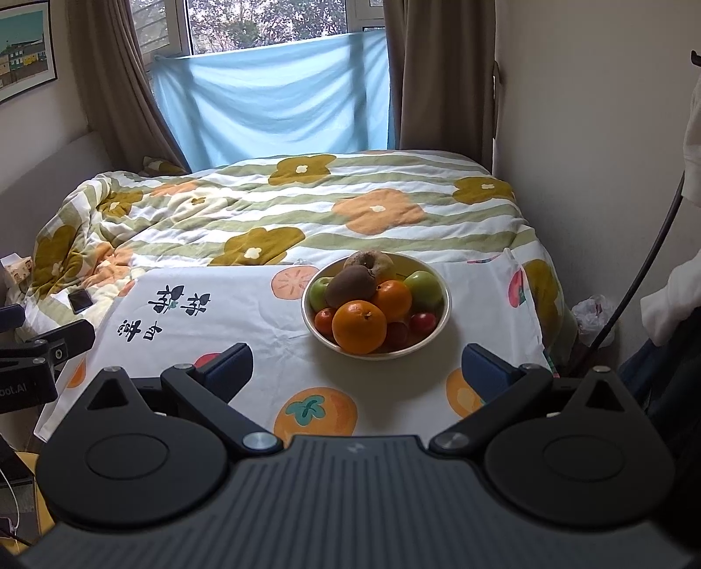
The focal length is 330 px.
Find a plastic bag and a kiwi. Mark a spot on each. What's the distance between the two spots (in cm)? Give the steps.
Plastic bag: at (592, 313), depth ≈ 73.2 cm
Kiwi: at (354, 283), depth ≈ 39.1 cm
Offset in the image plane ≈ 67.7 cm
Depth offset = 73.2 - 39.1 = 34.1 cm
Distance = √(offset in the image plane² + depth offset²) = √(67.7² + 34.1²) = 75.8 cm
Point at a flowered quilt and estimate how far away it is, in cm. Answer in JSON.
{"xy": [429, 206], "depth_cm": 105.2}
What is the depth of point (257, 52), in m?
1.360
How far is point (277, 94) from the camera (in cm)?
151.4
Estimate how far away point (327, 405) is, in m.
0.352
